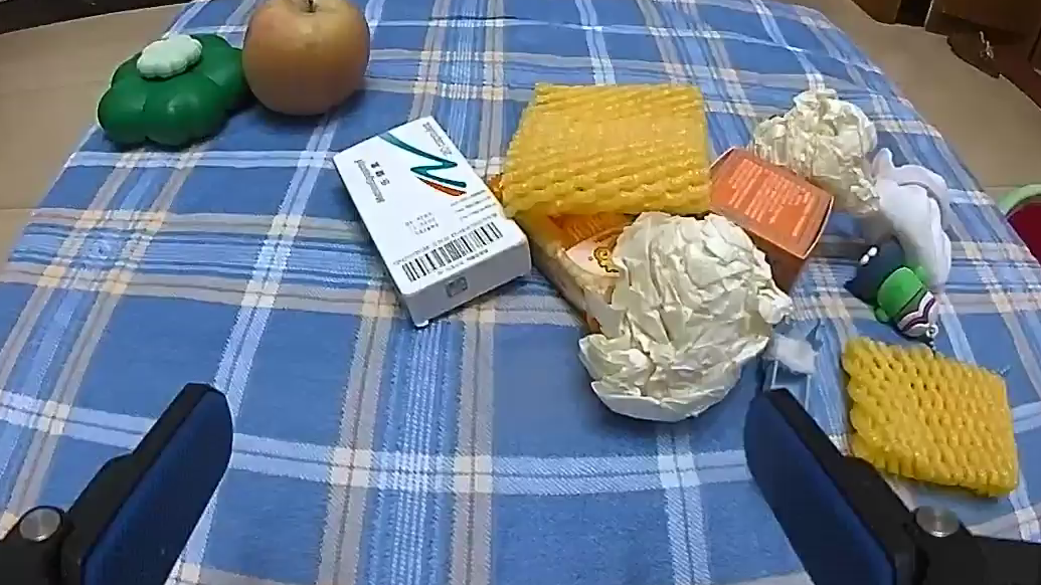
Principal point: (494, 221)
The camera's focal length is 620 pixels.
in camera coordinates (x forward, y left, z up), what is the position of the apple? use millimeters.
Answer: (284, 90, 78)
